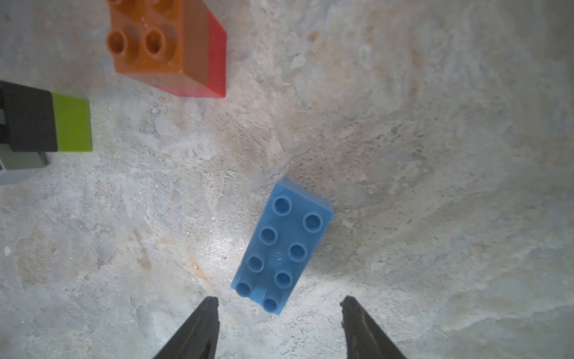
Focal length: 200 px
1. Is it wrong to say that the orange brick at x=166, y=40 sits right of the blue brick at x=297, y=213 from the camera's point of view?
Yes
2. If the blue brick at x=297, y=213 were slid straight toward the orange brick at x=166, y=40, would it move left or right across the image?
Left
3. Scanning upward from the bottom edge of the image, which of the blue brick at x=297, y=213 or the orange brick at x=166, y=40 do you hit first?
The blue brick
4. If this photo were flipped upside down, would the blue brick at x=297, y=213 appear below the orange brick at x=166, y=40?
No
